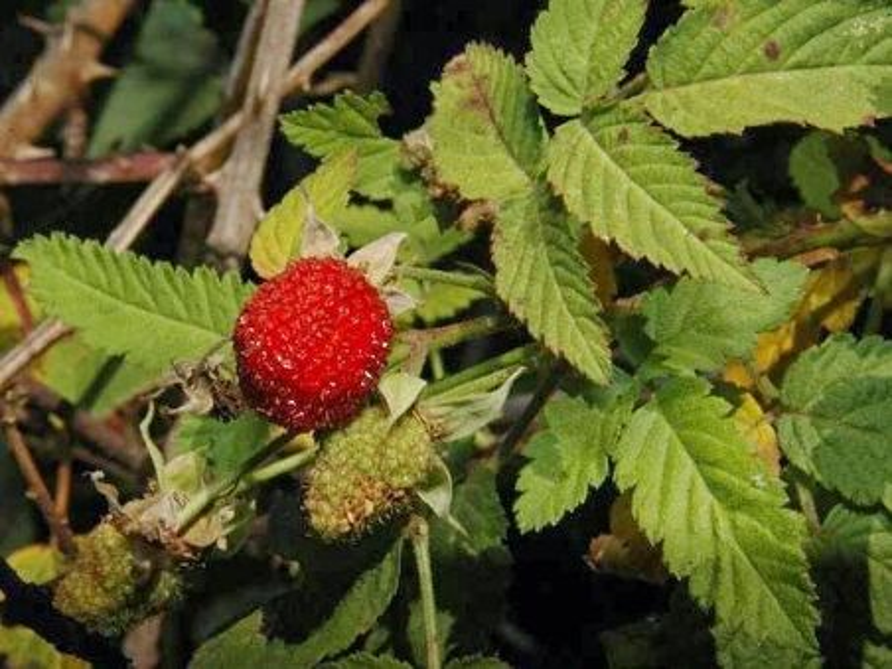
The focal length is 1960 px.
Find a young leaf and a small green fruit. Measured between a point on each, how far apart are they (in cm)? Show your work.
Young leaf: pixel (717, 516), depth: about 22.8 cm
Small green fruit: pixel (366, 472), depth: about 23.1 cm
Offset across the image: about 4.1 cm
Depth offset = 23.1 - 22.8 = 0.3 cm
Total distance = sqrt(offset across the image^2 + depth offset^2) = sqrt(4.1^2 + 0.3^2) = 4.1 cm
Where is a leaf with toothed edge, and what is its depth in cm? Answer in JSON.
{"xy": [644, 196], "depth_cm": 22.6}
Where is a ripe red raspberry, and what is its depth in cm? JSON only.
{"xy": [312, 344], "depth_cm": 23.0}
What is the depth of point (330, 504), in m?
0.230
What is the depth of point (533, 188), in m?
0.237
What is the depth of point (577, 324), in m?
0.226
